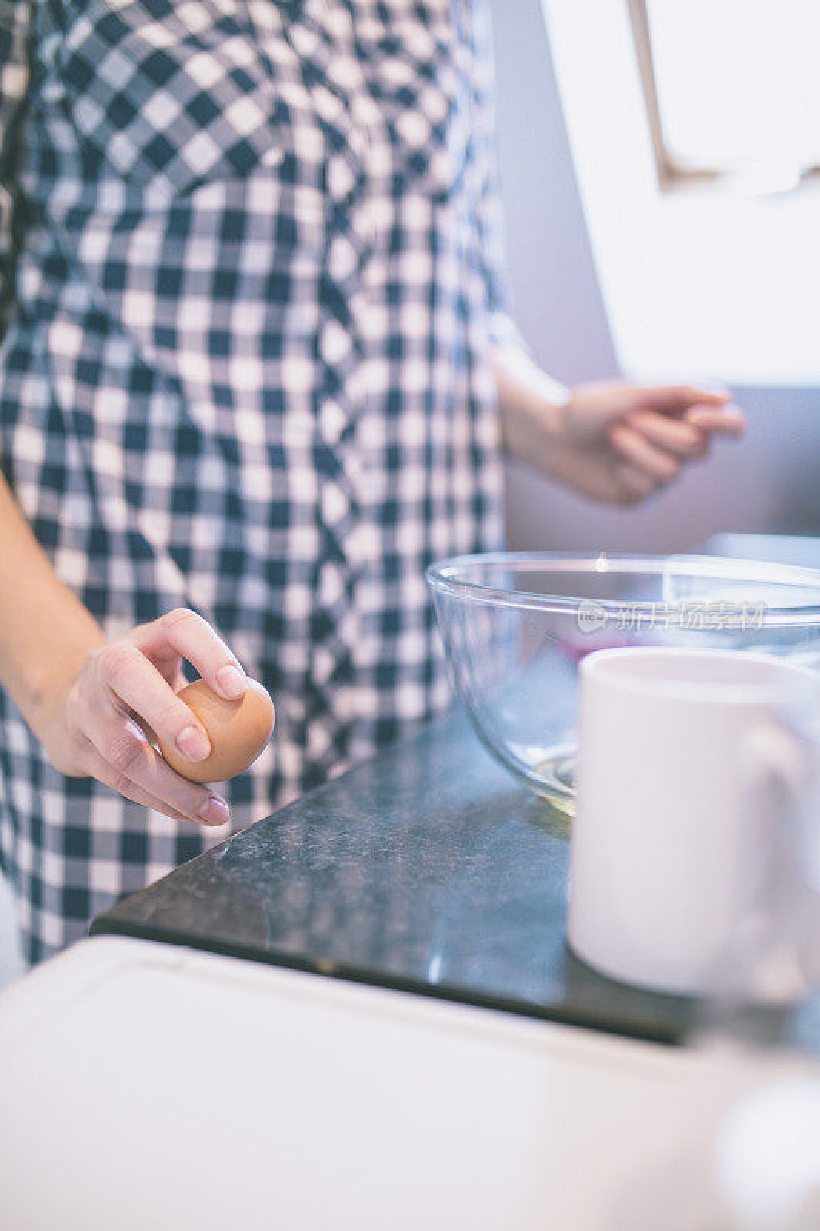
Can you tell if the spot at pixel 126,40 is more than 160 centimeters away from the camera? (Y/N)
N
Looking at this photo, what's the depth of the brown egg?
57.7 centimeters
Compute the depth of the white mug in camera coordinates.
47.2 centimeters
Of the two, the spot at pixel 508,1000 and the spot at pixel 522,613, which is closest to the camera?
the spot at pixel 508,1000
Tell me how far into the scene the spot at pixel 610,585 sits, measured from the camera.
76.5 centimeters
